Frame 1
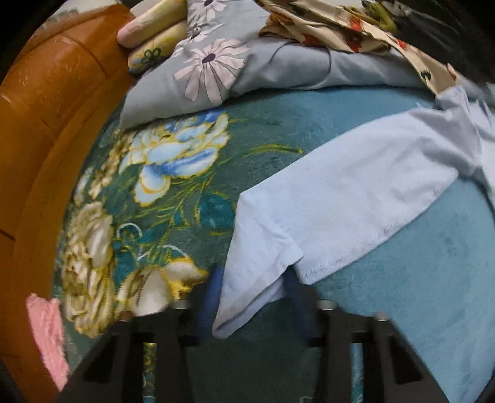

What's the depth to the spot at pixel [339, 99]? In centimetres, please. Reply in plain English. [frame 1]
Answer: 18.8 cm or so.
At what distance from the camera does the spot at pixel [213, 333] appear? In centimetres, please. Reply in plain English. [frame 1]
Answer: Somewhere near 12.4 cm.
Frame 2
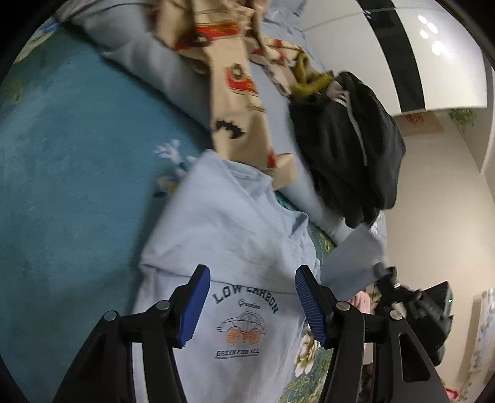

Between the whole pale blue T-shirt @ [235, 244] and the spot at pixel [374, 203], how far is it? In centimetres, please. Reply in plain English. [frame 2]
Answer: That's roughly 29.2 cm.
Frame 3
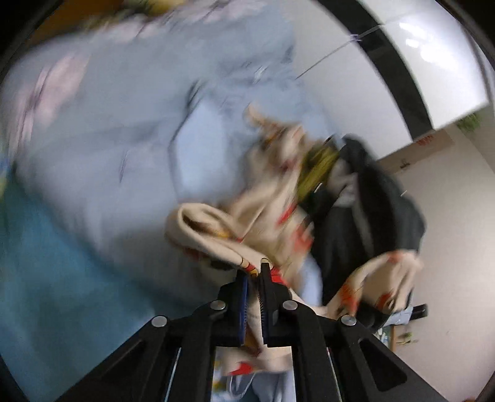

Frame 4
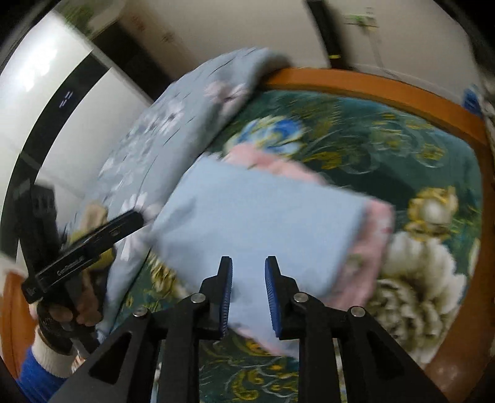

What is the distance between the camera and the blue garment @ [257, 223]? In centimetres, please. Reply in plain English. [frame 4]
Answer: Maybe 21.3 cm.
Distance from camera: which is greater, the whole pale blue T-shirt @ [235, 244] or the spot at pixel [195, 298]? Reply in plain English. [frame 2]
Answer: The whole pale blue T-shirt @ [235, 244], by depth.
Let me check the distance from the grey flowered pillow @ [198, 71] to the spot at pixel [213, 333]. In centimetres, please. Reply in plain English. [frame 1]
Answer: 31.8 cm or so.
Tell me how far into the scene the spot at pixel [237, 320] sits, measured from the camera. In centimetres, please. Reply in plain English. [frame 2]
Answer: It's about 22.3 cm away.
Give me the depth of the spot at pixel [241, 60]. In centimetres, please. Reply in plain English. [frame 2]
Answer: It's about 17.1 cm away.
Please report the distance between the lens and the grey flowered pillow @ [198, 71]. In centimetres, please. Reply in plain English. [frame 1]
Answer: The camera is 21.6 cm from the grey flowered pillow @ [198, 71].
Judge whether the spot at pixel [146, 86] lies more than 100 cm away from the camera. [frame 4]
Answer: Yes
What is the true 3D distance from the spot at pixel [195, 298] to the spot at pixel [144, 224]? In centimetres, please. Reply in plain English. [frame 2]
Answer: About 11.1 cm, straight-line.
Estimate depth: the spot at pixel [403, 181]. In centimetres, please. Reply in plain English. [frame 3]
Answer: Close to 213.2 cm.
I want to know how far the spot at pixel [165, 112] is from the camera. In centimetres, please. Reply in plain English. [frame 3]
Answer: Roughly 22.5 cm.
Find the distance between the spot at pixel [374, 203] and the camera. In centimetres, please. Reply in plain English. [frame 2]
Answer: 32.3 cm or so.
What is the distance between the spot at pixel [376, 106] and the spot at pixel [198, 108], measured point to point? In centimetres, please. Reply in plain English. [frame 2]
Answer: About 31.9 cm apart.
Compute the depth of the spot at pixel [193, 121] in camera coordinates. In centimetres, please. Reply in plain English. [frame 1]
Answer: Around 25.2 cm.
